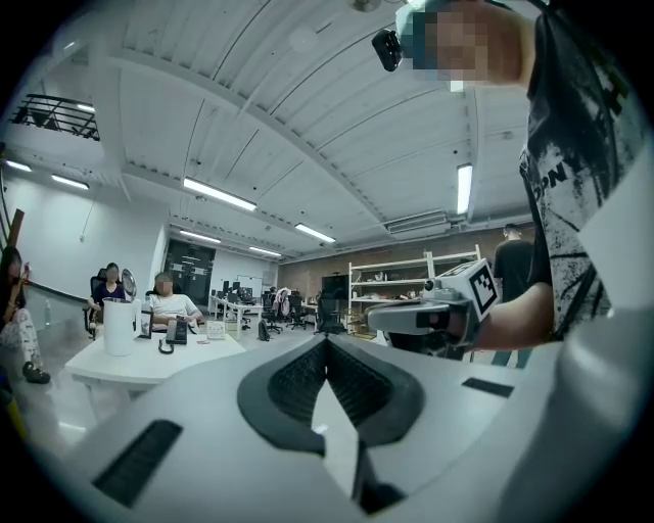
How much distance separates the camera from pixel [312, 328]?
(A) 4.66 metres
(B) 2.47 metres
A
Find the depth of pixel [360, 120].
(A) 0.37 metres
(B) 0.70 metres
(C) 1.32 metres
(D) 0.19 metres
C
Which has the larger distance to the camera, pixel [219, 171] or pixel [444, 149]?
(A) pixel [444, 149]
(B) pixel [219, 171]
B
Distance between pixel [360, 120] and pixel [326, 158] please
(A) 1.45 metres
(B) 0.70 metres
B
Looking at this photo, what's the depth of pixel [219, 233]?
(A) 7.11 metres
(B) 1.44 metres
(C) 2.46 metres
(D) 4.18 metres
D
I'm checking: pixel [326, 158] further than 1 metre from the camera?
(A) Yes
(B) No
A
